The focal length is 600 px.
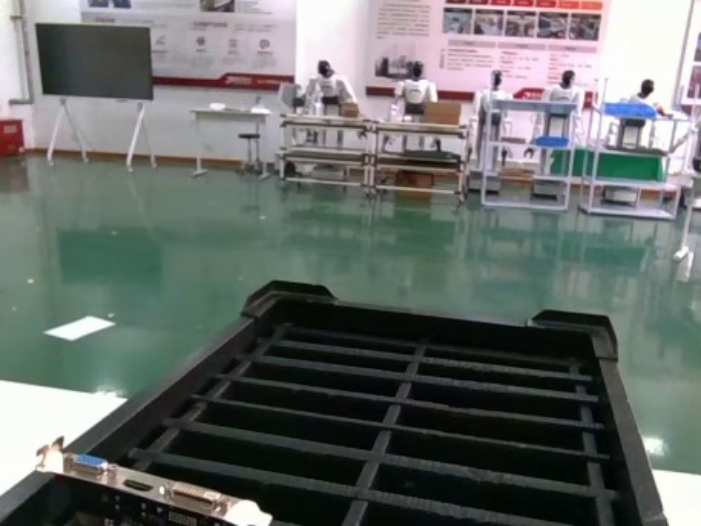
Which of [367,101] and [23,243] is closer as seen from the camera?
[23,243]

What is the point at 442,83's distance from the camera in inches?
249.87

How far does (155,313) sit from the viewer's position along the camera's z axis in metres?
2.965

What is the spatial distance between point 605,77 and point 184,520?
6.552m

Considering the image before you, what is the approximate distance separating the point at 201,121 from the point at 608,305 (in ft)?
16.495

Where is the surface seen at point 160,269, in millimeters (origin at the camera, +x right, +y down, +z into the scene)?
(-1139, 40, 3678)

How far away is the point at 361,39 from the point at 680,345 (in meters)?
4.751

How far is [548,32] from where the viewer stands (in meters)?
5.995

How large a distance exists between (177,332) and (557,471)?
100.02 inches

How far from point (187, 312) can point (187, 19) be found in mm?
4715

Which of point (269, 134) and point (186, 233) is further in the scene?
point (269, 134)

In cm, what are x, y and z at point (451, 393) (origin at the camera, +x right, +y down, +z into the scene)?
(8.0, 10.3, 46.7)

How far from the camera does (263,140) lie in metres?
6.770

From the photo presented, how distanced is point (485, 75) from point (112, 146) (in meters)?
4.178

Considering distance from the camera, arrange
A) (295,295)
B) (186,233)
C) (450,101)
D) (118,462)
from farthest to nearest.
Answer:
(450,101), (186,233), (295,295), (118,462)

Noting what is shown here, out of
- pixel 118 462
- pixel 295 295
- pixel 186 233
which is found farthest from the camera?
pixel 186 233

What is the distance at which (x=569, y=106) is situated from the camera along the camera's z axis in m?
5.786

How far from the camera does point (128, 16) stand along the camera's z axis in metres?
6.686

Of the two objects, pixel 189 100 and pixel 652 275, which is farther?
pixel 189 100

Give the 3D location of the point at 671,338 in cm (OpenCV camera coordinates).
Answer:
(163.9, 38.3, 296.1)

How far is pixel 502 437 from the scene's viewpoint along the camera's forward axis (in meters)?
0.422

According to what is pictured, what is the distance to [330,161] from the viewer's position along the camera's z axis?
6322 millimetres

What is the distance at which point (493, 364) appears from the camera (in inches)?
21.40
